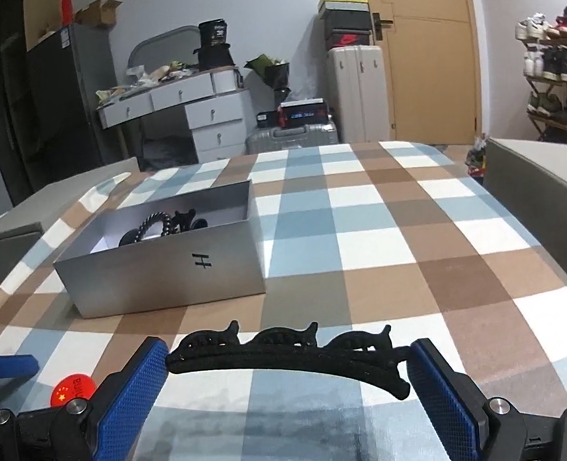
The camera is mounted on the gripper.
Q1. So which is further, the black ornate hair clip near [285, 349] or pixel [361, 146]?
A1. pixel [361, 146]

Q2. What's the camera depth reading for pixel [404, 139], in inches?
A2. 84.8

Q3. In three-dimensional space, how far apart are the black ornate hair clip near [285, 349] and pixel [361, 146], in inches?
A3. 22.3

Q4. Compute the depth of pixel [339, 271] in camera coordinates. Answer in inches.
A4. 9.9

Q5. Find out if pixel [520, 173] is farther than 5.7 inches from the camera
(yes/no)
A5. Yes.

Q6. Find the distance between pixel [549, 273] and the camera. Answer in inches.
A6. 7.5

